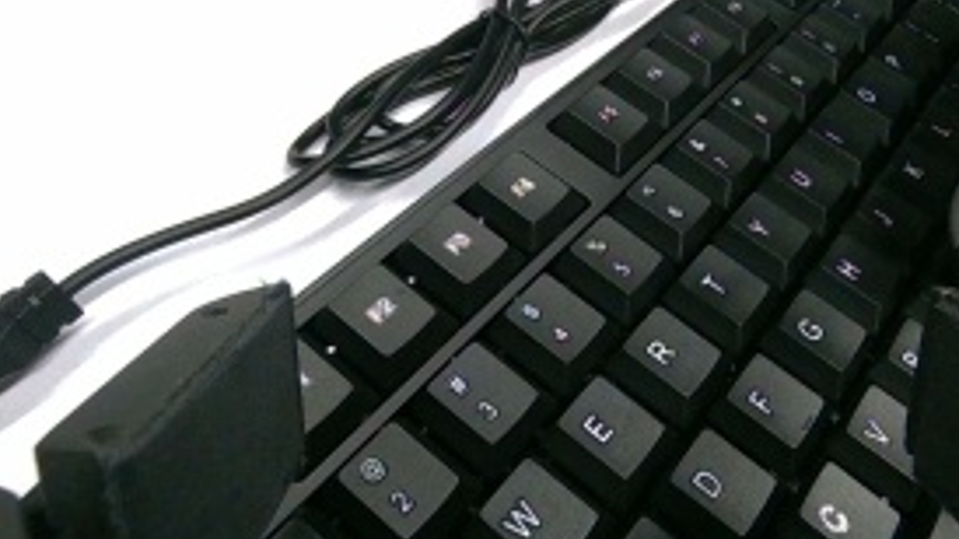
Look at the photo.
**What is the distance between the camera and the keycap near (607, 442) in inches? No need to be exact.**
5 inches.

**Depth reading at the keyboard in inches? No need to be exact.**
5 inches.

